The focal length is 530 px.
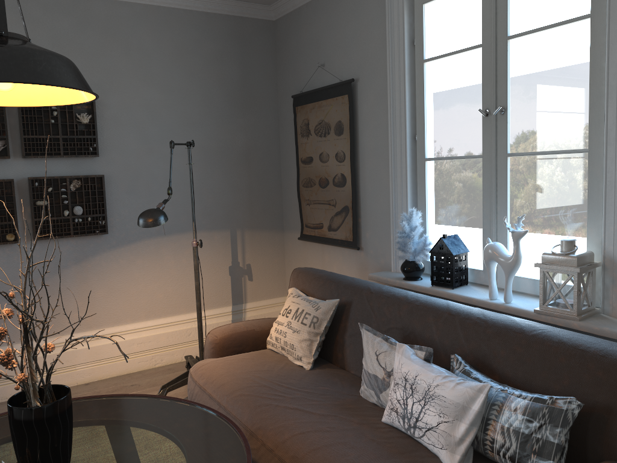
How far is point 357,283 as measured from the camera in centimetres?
279

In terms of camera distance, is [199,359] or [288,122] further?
[288,122]

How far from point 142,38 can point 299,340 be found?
250 cm

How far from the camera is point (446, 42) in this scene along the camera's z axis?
290 cm

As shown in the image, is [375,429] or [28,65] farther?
[375,429]

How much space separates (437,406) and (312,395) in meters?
0.68

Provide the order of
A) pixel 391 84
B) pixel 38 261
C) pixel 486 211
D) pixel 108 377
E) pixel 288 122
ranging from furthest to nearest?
pixel 288 122 → pixel 108 377 → pixel 38 261 → pixel 391 84 → pixel 486 211

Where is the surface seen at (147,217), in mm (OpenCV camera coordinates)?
(-786, -49, 2605)

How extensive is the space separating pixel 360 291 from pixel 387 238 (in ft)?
2.54

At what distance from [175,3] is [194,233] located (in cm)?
180

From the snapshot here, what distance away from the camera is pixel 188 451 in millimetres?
1810

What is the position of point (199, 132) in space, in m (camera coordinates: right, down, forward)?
(-0.84, -0.73, 4.10)

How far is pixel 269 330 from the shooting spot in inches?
122

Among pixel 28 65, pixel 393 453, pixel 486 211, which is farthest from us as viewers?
pixel 486 211

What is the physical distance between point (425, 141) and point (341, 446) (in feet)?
6.04

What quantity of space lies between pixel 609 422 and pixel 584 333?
0.79m

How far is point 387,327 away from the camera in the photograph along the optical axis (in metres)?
2.47

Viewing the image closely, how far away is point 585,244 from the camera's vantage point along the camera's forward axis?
2.33 meters

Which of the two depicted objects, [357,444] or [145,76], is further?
[145,76]

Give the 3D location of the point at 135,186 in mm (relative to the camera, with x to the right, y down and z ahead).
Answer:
(-1253, -301, 3878)

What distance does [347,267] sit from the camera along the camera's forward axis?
149 inches

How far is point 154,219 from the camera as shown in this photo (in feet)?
8.55

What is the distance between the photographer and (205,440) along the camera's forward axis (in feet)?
6.19
